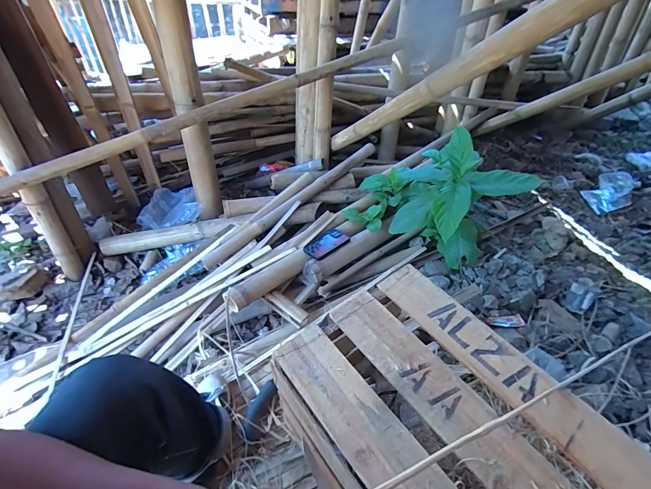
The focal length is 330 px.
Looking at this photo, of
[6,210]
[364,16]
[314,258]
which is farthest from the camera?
[364,16]

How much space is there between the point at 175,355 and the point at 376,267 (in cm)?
69.9

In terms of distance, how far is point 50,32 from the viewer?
1.023 metres

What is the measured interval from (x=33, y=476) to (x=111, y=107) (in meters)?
1.336

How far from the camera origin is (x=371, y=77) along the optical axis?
1668 mm

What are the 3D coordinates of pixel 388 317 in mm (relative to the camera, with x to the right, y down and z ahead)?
(118, 136, 622)

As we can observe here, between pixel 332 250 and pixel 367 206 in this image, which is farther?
pixel 367 206

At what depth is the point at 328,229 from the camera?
4.038ft

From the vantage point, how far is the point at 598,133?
218.1 centimetres

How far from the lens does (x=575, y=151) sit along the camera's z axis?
6.437 feet

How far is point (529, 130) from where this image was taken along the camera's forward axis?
2.149 meters

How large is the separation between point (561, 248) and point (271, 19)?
7.671 ft

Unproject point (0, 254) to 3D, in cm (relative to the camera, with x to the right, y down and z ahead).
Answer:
(-121.5, 3.7, 125.2)

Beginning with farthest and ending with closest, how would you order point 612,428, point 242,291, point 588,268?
point 588,268, point 242,291, point 612,428

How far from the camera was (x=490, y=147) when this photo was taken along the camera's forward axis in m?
1.867

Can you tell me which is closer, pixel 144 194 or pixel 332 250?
pixel 332 250

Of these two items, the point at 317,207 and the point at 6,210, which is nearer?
the point at 317,207

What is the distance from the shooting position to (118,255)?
1266 millimetres

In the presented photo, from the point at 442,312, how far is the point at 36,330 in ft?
4.000

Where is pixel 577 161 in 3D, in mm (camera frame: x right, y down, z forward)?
(1407, -464, 1862)

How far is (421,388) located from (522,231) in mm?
1194

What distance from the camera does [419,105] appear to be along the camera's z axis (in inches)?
37.92

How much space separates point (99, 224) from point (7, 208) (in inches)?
20.02
